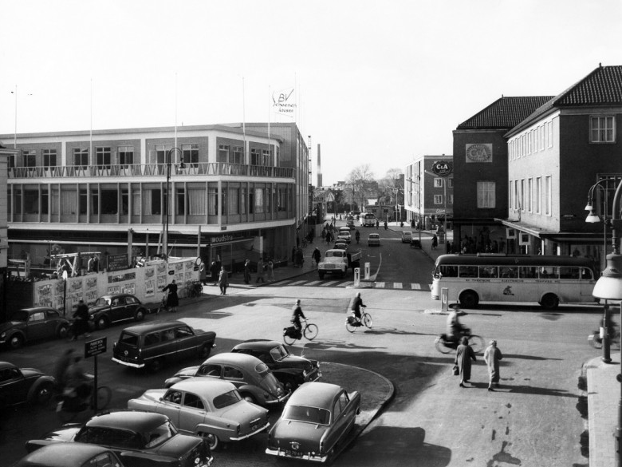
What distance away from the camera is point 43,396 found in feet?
54.2

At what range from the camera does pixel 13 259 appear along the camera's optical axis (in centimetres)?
4590

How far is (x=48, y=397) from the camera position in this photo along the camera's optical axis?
657 inches

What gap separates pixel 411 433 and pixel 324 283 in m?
27.5

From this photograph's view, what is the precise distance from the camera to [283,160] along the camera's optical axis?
2535 inches

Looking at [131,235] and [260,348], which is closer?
[260,348]

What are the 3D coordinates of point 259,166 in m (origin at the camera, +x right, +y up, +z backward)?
(-4.19, 5.46, -51.27)

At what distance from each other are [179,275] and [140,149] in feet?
58.9

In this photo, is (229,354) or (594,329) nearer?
(229,354)

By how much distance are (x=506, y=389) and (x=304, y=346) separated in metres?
7.99

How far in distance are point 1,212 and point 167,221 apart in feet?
44.9

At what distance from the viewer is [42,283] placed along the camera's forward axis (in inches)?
1057

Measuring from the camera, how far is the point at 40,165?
52.9 meters

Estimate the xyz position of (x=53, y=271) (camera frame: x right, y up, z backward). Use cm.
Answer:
(-1636, -238, -4006)

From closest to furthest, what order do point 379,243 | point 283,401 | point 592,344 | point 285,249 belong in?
point 283,401 < point 592,344 < point 285,249 < point 379,243

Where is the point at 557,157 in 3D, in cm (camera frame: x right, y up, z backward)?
(1534, 471, -3900)

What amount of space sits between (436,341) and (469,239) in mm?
39065

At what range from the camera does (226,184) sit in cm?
4634

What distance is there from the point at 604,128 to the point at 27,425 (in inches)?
1389

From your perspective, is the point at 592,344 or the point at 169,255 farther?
the point at 169,255

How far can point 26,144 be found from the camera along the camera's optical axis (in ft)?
176

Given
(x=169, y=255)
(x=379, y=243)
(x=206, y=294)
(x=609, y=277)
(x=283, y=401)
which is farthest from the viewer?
(x=379, y=243)

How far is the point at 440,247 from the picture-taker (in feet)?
241
